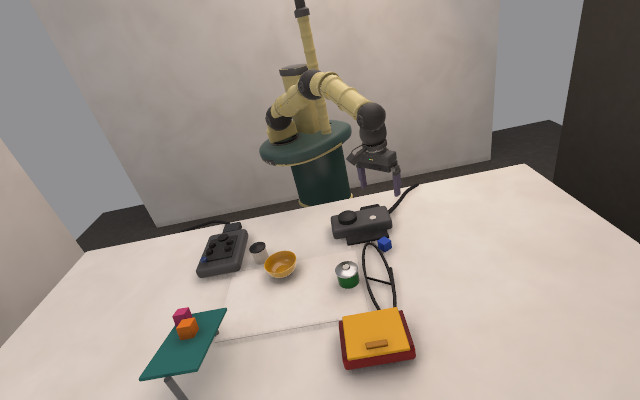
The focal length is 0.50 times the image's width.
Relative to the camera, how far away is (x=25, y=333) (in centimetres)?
112.3

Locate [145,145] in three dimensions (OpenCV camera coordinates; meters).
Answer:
(-1.473, -0.460, 2.781)

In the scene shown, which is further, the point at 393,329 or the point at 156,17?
the point at 156,17

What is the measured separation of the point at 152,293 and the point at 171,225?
217.9cm

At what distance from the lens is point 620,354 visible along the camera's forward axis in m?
0.685

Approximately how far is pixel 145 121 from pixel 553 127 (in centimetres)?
379.3

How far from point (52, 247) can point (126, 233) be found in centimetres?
141.0

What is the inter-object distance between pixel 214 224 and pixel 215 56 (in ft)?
4.676

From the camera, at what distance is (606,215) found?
138.1 centimetres

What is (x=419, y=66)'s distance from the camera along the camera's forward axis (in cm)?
256.1

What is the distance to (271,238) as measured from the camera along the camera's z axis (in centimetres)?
130.4

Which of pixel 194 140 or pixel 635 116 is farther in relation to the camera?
pixel 194 140

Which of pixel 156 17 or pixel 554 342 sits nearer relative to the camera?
pixel 554 342

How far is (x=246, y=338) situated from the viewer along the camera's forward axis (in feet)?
3.005

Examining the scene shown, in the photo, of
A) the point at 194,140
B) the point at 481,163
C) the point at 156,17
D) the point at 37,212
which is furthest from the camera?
the point at 481,163

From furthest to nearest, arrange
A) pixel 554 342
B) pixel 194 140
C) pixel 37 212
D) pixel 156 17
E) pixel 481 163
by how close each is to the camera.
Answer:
pixel 481 163, pixel 194 140, pixel 156 17, pixel 37 212, pixel 554 342

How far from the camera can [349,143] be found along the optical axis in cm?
285.3

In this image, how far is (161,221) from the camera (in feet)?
10.384

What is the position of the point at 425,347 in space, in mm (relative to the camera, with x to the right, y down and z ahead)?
(252, 352, 786)

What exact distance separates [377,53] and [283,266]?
78.73 inches

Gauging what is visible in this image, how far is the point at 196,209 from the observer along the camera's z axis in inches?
122.66

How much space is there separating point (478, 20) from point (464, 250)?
7.043 feet

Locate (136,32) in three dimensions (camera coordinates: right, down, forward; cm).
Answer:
(-131.5, -120.0, 236.0)
